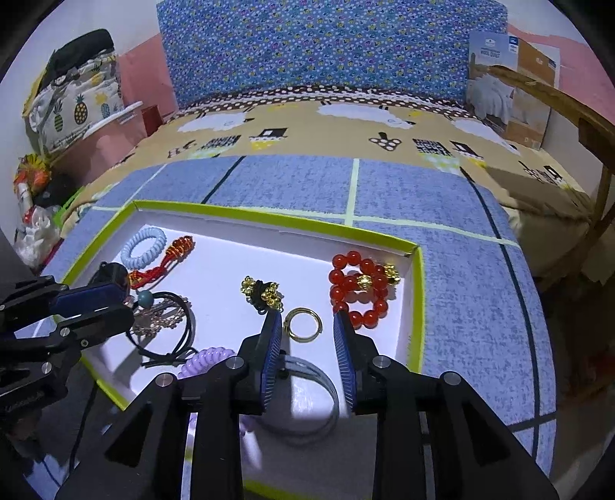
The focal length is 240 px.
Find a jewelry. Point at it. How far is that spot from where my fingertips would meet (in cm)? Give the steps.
Where the fingertips would meet: pixel (308, 323), depth ≈ 12.9 cm
Jewelry: pixel (295, 311), depth ≈ 14.5 cm
Forward = object depth - fingertip depth = 14.5 - 12.9 = 1.6 cm
Right of the fingertips ≈ -0.7 cm
Down from the fingertips ≈ -0.3 cm
Distance = √(forward² + right² + down²) = √(1.6² + (-0.7)² + (-0.3)²) = 1.8 cm
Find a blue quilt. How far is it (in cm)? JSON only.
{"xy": [250, 59], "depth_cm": 88.9}
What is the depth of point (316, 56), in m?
0.86
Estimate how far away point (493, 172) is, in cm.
41.2
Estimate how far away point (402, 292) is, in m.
0.15
